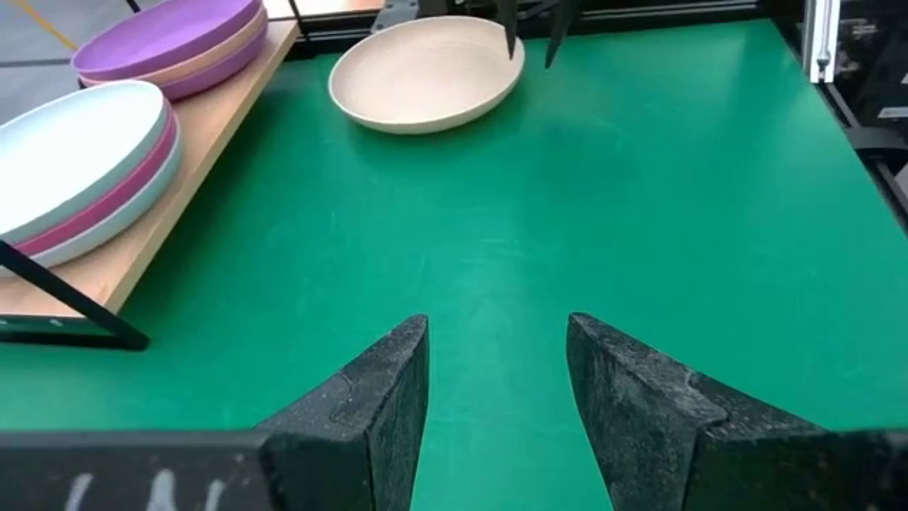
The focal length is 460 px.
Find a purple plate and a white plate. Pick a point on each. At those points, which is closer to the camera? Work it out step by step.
Purple plate: pixel (180, 27), depth ≈ 43.6 cm
White plate: pixel (427, 73), depth ≈ 48.1 cm
Depths: 43.6 < 48.1
Closer: purple plate
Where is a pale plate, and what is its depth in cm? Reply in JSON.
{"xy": [111, 226], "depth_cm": 31.4}
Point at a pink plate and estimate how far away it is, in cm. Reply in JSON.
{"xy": [80, 222], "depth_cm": 29.6}
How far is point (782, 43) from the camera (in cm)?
44.0
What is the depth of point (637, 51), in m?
0.469
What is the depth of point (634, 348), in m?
0.085
